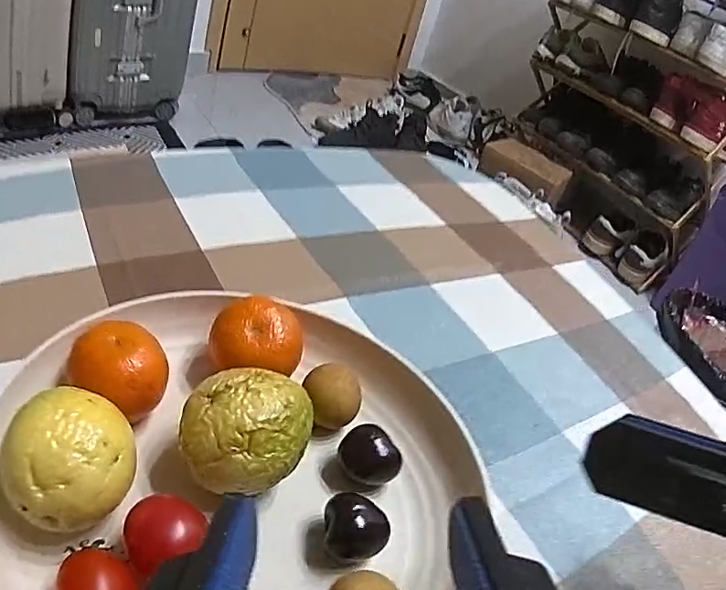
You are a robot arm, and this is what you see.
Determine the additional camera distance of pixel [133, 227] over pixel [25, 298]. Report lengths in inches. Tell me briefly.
3 in farther.
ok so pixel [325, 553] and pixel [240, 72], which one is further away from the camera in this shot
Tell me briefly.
My answer is pixel [240, 72].
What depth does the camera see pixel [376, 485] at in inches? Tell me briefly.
Pixel [376, 485] sits about 9 in away.
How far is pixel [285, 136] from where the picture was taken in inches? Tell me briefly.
Somewhere near 67 in.
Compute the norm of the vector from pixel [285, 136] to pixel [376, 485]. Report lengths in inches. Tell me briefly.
approx 63 in
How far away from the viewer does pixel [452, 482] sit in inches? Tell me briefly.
Around 9 in.
